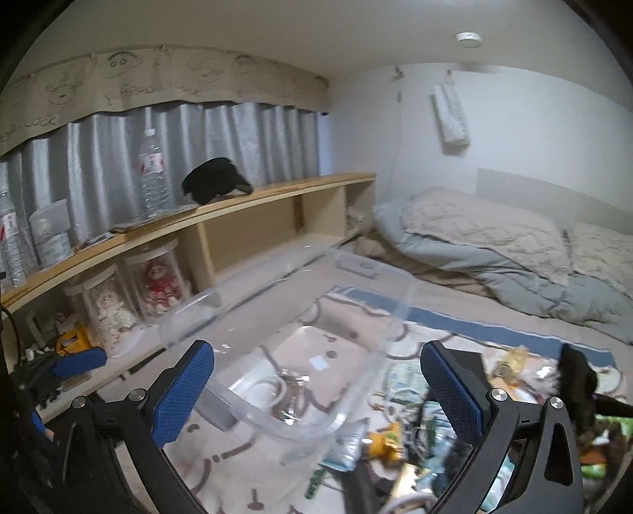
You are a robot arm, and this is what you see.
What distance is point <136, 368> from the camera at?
~44.3 cm
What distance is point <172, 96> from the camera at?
~55.7 cm
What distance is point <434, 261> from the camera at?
~77.1 cm
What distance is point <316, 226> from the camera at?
~120.6 cm
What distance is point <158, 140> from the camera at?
~61.4 cm
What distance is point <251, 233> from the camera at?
~99.7 cm
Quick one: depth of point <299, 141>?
~115.3 cm
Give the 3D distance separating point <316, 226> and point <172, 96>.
~89.4 cm
